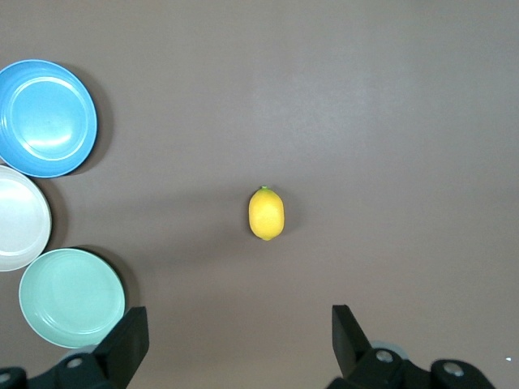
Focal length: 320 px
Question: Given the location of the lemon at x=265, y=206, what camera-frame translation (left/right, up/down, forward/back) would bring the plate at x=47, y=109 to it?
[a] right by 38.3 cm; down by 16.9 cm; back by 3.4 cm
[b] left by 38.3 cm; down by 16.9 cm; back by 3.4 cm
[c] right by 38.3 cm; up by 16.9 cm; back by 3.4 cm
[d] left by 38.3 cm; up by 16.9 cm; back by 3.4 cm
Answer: [a] right by 38.3 cm; down by 16.9 cm; back by 3.4 cm

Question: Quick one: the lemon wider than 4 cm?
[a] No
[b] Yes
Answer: [b] Yes

